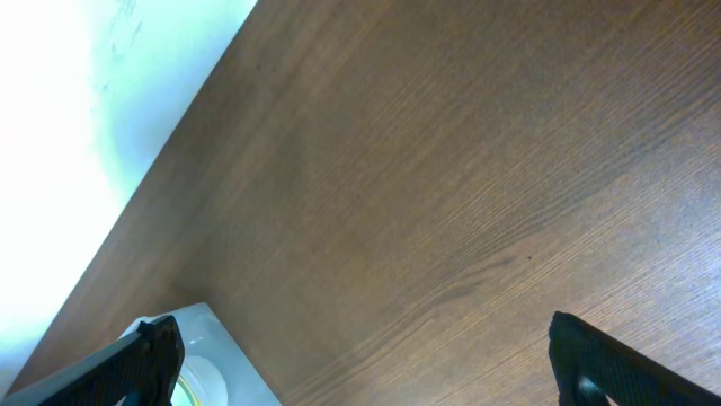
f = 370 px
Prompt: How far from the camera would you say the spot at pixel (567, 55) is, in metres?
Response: 0.321 m

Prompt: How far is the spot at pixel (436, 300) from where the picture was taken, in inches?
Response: 15.2 in

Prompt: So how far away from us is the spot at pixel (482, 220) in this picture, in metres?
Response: 0.361 m

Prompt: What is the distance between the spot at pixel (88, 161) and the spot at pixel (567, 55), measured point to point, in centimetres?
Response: 56.9 cm

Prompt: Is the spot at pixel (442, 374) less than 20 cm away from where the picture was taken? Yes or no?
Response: no

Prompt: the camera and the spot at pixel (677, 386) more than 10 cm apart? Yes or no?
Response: no

